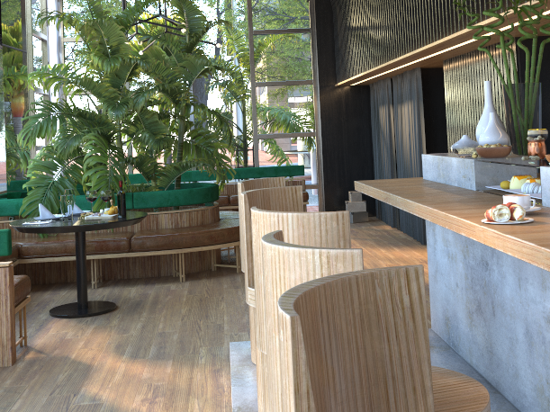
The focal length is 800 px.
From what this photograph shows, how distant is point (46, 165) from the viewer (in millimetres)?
8015

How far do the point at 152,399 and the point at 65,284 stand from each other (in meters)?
3.79

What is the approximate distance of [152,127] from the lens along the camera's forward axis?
8500mm

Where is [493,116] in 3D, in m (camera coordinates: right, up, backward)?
(1.11, 0.45, -4.01)

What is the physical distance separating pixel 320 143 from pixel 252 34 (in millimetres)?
1997

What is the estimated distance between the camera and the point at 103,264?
805cm

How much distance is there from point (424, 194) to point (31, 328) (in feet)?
11.8

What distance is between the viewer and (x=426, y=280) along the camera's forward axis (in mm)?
7231

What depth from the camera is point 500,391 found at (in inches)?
149

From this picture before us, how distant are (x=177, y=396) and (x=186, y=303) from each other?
2347mm

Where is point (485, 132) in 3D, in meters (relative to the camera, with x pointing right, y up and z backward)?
(1.06, 0.37, -3.99)

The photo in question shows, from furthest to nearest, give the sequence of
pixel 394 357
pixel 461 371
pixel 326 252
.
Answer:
pixel 461 371, pixel 326 252, pixel 394 357

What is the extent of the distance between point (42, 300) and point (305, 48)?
657 centimetres

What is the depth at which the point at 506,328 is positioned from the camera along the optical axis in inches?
143

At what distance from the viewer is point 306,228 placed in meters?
2.61

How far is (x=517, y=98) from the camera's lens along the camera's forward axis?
4.06 m

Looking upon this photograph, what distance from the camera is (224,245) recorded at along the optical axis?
7851mm

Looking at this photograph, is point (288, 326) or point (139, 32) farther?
point (139, 32)

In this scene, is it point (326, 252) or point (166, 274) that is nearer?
point (326, 252)

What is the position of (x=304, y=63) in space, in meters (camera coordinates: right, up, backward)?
(0.46, 2.22, -12.33)

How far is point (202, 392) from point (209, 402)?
6.8 inches

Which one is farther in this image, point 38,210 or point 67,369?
point 38,210

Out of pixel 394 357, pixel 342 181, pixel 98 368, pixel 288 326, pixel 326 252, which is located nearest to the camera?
pixel 288 326
